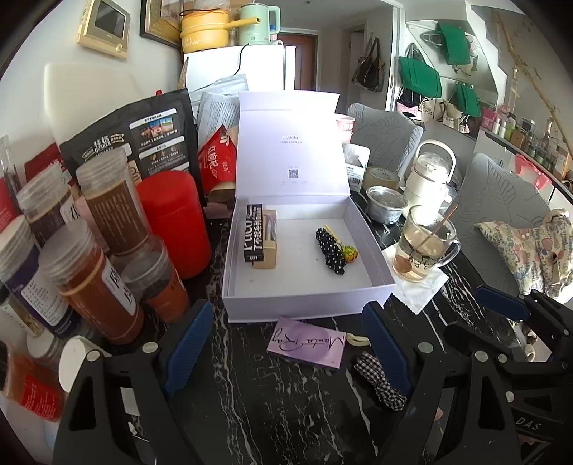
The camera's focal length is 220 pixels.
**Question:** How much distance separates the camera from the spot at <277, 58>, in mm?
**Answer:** 742 mm

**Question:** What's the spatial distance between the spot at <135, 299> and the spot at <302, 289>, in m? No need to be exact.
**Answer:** 0.23 m

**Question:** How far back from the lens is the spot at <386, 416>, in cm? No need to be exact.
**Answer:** 18 cm

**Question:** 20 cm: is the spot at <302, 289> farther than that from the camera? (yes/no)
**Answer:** yes

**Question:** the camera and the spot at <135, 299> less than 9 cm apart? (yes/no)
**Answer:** no

